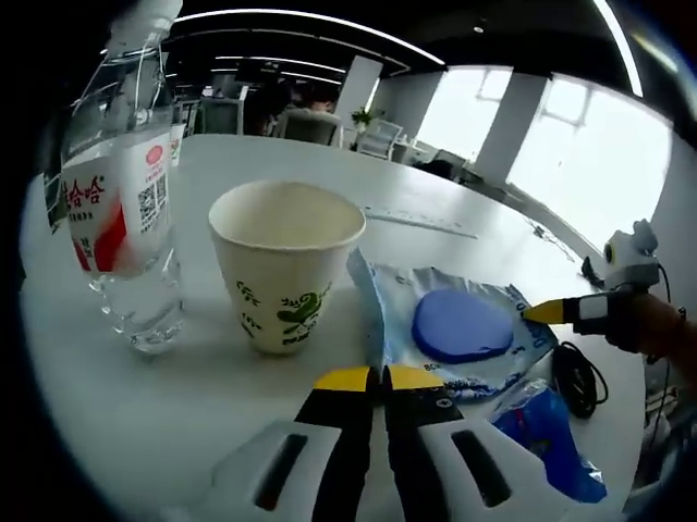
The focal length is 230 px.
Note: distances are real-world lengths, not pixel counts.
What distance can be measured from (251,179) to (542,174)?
2.75 metres

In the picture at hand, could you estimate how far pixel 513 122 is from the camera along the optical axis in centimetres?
205.6

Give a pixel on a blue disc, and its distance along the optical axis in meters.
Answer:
(463, 326), 0.171 meters

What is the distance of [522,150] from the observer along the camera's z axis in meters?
2.04

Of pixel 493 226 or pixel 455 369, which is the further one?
pixel 493 226

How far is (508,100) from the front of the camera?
2.04 m

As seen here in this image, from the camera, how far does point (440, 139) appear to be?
331.9cm

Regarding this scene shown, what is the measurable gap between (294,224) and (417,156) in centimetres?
324.1

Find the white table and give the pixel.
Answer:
(131, 402)

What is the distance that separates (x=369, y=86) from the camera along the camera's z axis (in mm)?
4075

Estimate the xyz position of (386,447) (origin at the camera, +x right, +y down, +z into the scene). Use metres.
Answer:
(0.008, 0.094, 0.094)

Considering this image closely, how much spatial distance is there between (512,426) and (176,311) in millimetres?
222

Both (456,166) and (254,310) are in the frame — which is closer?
(254,310)

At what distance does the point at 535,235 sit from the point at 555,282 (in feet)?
1.60

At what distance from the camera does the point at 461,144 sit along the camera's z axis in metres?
2.94

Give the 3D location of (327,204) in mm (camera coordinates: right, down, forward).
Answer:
(-24, -34, 119)

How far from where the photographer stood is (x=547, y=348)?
0.17 meters

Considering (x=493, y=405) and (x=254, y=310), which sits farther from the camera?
(x=493, y=405)

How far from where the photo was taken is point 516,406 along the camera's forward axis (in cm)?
9.8
